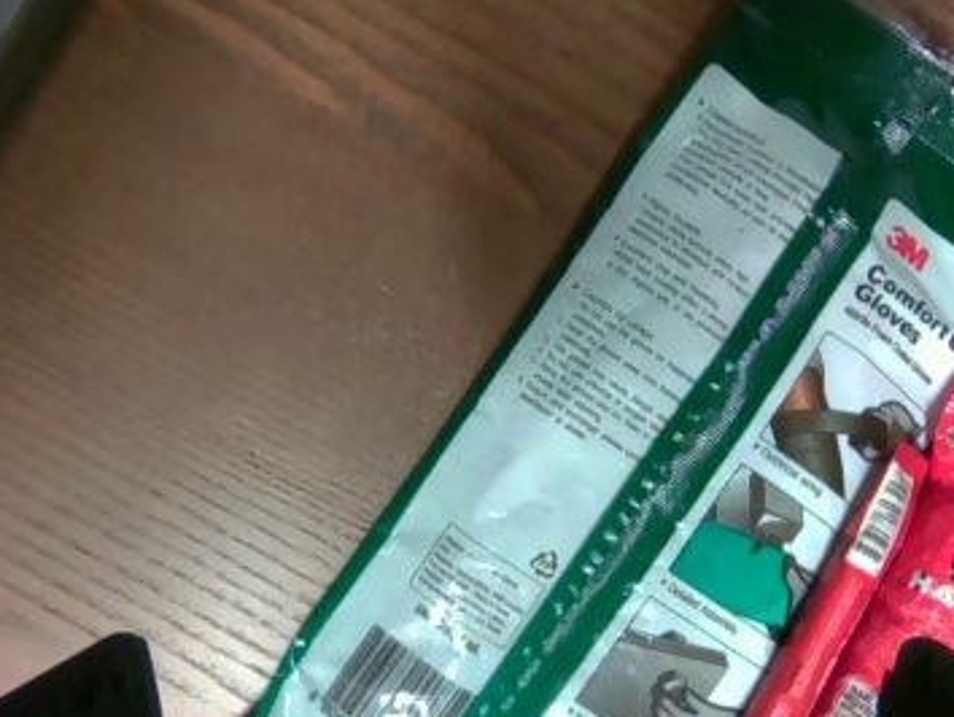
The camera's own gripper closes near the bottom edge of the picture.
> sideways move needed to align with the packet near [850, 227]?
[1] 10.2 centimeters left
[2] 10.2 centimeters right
2
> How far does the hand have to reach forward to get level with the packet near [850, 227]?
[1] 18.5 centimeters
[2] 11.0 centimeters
1
